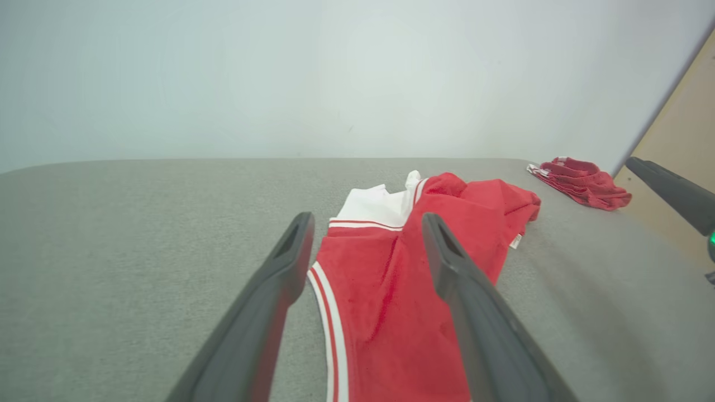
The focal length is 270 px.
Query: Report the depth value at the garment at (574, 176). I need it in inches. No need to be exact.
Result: 21 inches
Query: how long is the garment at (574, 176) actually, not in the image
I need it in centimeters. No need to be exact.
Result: 17 centimeters
